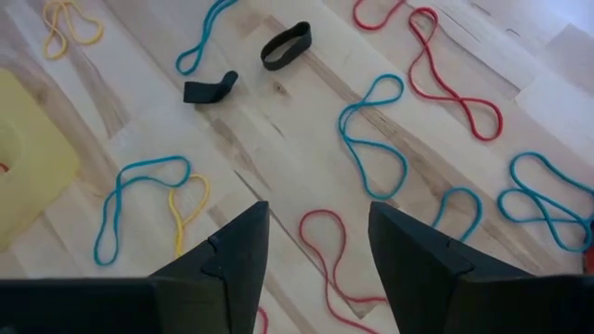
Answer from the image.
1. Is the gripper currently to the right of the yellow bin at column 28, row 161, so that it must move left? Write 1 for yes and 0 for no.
1
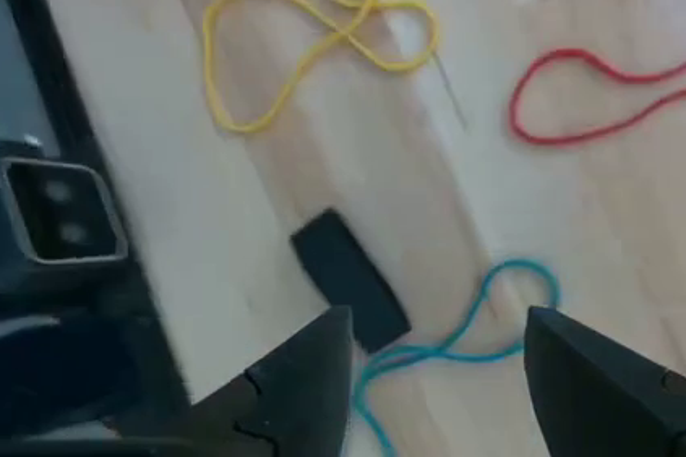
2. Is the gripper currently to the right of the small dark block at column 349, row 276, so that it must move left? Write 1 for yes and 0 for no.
1
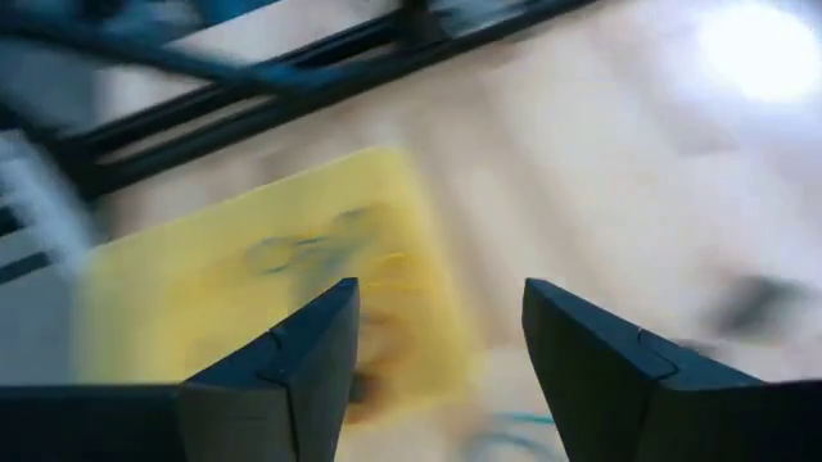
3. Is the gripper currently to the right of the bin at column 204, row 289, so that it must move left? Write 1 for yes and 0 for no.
1
